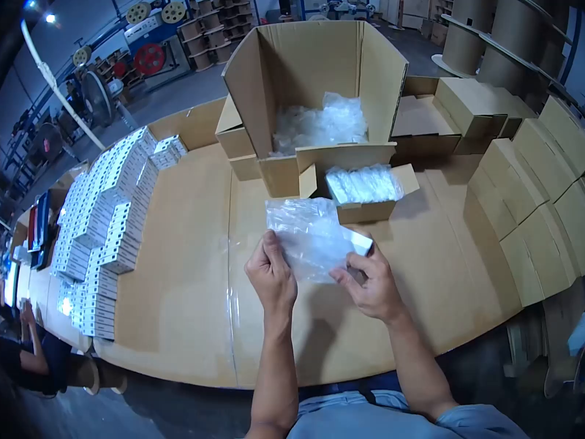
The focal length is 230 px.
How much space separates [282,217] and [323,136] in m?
0.370

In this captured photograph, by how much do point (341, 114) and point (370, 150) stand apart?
0.914 feet

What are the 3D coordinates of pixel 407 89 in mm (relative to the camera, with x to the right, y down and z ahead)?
(384, -445, 598)

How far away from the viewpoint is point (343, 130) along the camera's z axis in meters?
0.576

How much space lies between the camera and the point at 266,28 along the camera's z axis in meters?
0.422

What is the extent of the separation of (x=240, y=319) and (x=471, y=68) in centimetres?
171.0

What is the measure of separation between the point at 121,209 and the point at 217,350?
540mm

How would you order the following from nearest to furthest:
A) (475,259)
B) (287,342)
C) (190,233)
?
(287,342) < (475,259) < (190,233)

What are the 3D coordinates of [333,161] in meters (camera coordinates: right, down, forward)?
(0.090, -0.131, 0.487)

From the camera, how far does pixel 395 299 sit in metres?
0.277

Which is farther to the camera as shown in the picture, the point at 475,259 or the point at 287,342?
the point at 475,259

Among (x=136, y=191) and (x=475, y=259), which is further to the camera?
(x=136, y=191)

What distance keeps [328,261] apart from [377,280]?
2.91 inches

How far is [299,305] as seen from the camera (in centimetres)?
47.6

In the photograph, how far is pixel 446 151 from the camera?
1.889ft

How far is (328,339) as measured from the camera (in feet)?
1.428

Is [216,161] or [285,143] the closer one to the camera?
[285,143]

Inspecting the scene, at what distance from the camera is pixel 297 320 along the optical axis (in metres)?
0.464

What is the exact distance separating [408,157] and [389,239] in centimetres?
25.4

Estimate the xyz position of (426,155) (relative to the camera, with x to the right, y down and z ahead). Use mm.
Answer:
(399, -195, 569)

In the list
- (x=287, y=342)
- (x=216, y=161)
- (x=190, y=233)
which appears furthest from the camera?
(x=216, y=161)

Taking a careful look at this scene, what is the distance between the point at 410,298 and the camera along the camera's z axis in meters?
0.430

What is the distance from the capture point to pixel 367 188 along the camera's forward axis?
0.479 metres
